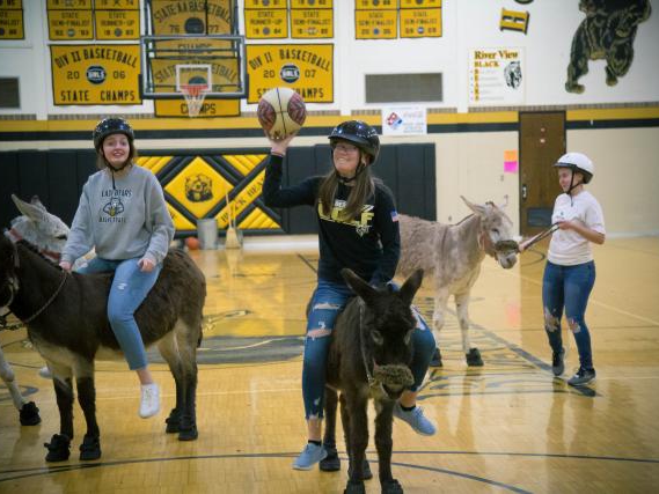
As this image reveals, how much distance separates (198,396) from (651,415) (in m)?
3.20

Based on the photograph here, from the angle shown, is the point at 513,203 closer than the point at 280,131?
No

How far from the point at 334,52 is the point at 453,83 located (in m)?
2.67

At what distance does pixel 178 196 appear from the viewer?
57.9 feet

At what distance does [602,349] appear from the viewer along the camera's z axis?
7.53 meters

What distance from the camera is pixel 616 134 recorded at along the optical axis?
59.2ft

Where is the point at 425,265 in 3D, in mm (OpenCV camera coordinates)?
(880, 170, 7516)

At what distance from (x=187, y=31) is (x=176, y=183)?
10.4 ft

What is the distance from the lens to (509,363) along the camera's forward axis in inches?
277

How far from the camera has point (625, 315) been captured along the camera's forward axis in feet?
30.0

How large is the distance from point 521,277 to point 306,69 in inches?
295

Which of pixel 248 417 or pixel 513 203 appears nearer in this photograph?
pixel 248 417

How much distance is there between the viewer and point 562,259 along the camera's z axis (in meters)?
6.25

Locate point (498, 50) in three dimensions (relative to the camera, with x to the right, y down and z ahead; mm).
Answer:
(3641, -4240, 17670)

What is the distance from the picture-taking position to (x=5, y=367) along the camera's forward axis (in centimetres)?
554

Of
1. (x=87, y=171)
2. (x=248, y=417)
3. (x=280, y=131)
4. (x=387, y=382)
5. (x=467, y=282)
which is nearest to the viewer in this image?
(x=387, y=382)

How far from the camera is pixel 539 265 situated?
543 inches

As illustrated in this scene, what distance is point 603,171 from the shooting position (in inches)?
712

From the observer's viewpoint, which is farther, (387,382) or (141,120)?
(141,120)

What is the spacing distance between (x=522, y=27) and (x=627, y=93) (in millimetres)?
2729

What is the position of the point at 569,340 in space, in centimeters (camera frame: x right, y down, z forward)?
(235, 92, 803)

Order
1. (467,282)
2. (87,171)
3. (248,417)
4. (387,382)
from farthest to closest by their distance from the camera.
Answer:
1. (87,171)
2. (467,282)
3. (248,417)
4. (387,382)

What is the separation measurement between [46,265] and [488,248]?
3.72 meters
